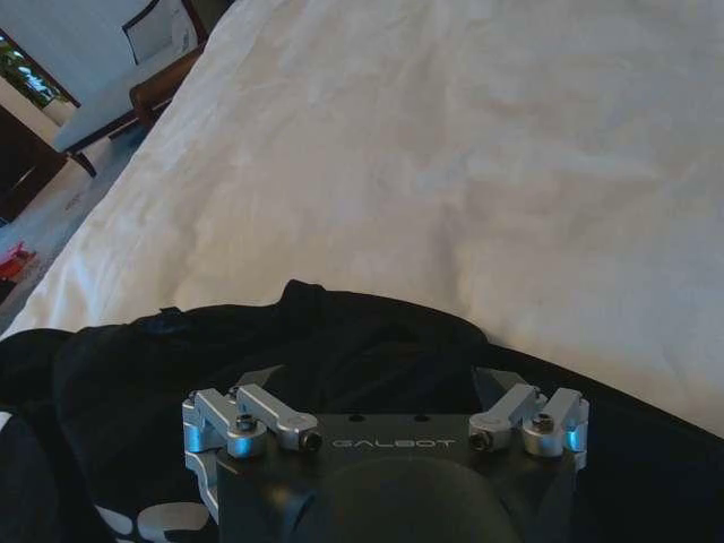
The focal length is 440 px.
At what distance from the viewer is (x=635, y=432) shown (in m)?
0.178

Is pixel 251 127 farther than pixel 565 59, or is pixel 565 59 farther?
pixel 251 127

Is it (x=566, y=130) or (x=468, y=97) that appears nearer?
(x=566, y=130)

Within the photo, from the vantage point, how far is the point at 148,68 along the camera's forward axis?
3071 mm

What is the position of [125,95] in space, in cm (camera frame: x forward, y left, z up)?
(297.0, 155.7, 120.1)

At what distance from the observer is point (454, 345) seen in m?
0.251

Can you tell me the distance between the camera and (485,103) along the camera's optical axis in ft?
1.265

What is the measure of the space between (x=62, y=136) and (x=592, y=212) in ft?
12.880

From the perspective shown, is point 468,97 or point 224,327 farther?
point 468,97

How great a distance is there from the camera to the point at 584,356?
221 mm

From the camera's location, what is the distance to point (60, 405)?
29.1 centimetres

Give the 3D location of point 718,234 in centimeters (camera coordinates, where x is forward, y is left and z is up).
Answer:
(22.6, -18.7, 2.0)

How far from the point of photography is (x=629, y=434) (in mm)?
179

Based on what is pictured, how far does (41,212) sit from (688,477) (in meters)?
4.506

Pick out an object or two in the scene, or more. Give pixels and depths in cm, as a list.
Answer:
- black T-shirt (148, 396): 27.7 cm

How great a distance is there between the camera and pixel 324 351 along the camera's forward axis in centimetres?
27.3

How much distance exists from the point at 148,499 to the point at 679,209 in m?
0.327

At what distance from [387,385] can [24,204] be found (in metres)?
5.041
